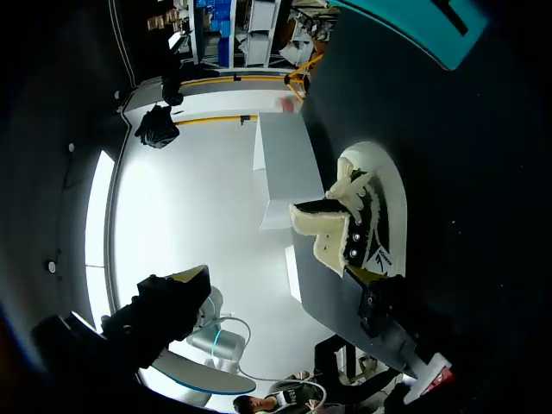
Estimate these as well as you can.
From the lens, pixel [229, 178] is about 1.76 m away.
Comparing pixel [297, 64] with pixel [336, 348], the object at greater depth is pixel [297, 64].
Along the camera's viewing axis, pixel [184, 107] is 1.85 m out.
